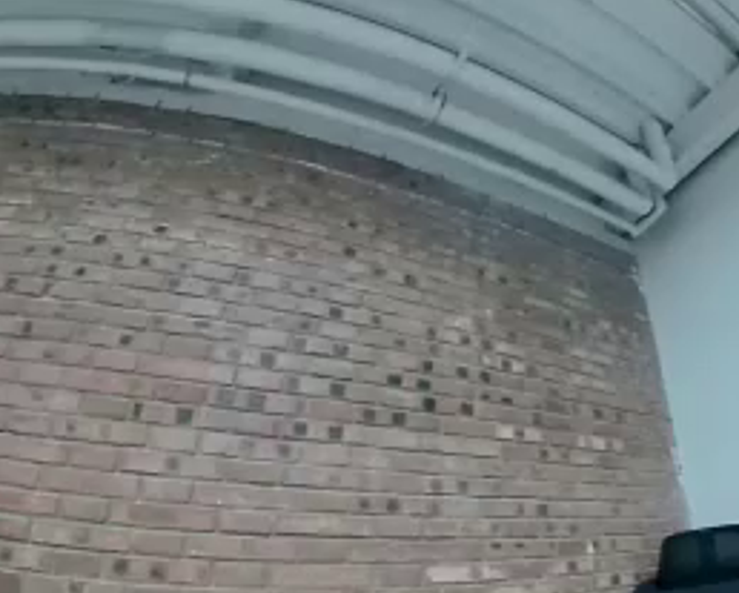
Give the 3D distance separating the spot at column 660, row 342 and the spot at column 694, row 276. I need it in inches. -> 13.3 in
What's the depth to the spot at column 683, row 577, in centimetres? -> 89.0 cm
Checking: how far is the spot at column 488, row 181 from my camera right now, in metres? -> 1.859 m
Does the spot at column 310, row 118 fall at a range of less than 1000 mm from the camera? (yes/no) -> no
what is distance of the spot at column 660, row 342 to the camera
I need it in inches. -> 63.8 in
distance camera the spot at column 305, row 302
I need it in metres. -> 1.316 m
